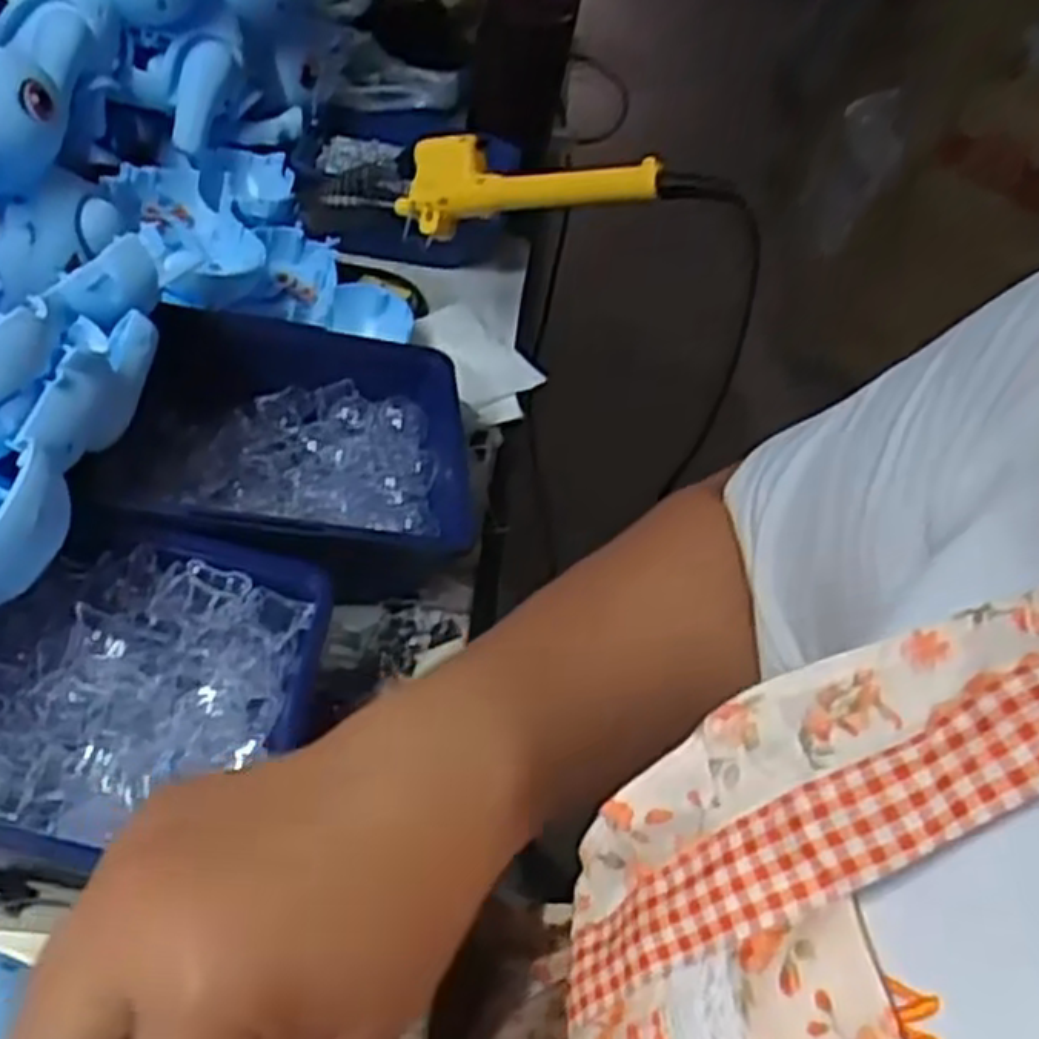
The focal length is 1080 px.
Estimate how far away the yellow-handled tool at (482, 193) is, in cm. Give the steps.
Opposite edges: (393, 209), (657, 158)
Physical size parallel to the image plane ~ 13.6 cm
Apparent size = sqrt((657 - 393)**2 + (209 - 158)**2) = 269 px
Depth = focal length * physical size / apparent size = 1080 * 13.6 / 269 = 54.6 cm
